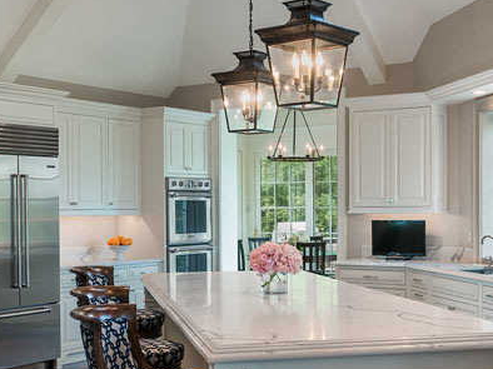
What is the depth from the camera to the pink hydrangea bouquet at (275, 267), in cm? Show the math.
Edge pixels: (248, 264), (302, 264)
Real size across the view ≈ 29.1 cm
Size in the image = 302 - 248 = 54 px
Focal length ≈ 810 px
Distance = focal length * real size / size in the image = 810 * 29.1 / 54 = 436.5 cm
